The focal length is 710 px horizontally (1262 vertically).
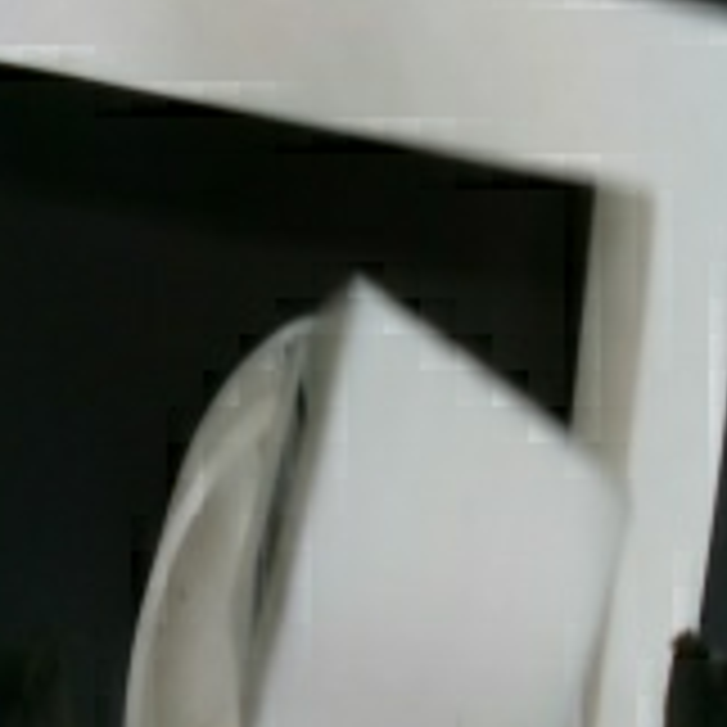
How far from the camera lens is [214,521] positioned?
17.1 cm

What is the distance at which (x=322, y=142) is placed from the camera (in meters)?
0.172

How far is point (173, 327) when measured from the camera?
0.174m

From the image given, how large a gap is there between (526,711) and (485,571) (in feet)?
0.037

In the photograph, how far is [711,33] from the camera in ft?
0.492

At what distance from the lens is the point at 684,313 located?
0.514ft

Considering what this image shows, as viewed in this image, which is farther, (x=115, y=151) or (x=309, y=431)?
(x=115, y=151)

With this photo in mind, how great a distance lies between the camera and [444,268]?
180mm

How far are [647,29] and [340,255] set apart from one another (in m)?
0.073

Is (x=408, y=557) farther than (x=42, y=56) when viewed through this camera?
No

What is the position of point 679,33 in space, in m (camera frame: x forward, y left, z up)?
(0.149, -0.064, 0.038)

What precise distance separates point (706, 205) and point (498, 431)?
9.4 cm

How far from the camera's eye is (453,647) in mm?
85

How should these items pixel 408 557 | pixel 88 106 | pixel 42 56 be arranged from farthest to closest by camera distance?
1. pixel 88 106
2. pixel 42 56
3. pixel 408 557

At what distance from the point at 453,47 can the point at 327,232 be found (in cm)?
4.5

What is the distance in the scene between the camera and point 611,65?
0.486ft

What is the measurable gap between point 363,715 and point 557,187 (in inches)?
4.61

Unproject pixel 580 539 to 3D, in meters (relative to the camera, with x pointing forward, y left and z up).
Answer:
(0.085, -0.025, -0.011)

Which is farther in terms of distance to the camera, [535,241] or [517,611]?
[535,241]

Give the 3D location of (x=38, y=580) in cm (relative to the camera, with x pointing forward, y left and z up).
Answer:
(17.9, 8.3, -3.1)

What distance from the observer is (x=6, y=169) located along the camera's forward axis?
16.5cm

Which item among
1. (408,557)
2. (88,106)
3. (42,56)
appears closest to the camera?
(408,557)
